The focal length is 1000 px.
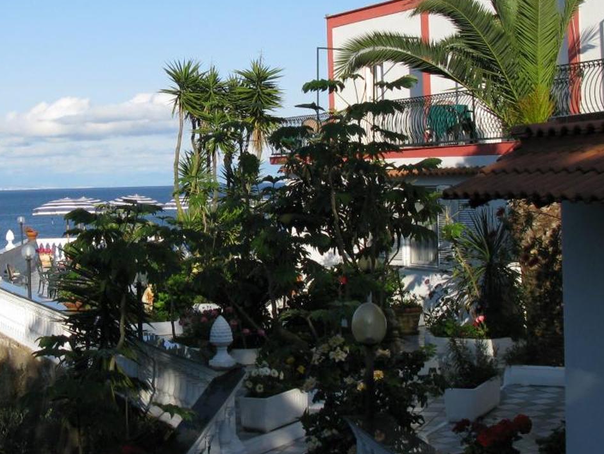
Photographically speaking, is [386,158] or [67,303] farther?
[386,158]

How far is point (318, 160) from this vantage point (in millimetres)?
13097

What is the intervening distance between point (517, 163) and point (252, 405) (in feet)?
19.5

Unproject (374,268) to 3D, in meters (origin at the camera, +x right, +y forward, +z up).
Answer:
(0.99, 14.08, -0.56)

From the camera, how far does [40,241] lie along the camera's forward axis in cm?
3630

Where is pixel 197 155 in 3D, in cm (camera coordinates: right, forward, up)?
(-264, 2507, 181)

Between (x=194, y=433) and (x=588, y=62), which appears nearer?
(x=194, y=433)

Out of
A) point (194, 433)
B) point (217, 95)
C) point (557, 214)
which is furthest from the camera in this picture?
point (217, 95)

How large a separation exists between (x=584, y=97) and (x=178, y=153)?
10.9m

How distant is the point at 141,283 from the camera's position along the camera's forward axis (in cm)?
1515

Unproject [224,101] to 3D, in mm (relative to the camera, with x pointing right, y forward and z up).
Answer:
(-2033, 26213, 3291)

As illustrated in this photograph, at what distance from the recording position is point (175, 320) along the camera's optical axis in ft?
64.6

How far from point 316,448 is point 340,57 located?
16.6 m

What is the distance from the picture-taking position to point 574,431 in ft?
28.7

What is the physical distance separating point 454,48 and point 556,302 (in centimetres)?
570

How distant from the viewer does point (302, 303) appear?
52.0 ft

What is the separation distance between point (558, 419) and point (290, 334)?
12.0 feet

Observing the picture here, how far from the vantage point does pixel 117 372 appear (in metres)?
13.5

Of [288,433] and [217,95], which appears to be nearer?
[288,433]

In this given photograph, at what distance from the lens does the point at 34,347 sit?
2258 cm

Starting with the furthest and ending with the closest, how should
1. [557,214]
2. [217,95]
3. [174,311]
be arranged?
[217,95] → [174,311] → [557,214]

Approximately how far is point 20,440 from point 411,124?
42.0 ft

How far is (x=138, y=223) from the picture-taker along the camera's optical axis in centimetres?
1462
